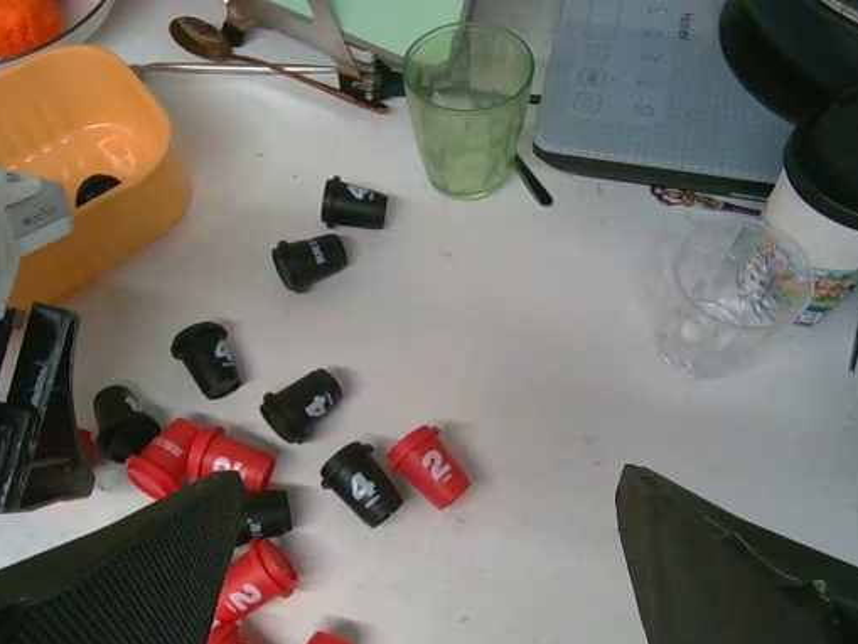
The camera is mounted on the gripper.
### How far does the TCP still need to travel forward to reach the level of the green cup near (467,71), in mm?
approximately 389 mm

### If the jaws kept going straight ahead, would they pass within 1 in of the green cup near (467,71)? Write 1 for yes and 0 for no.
0

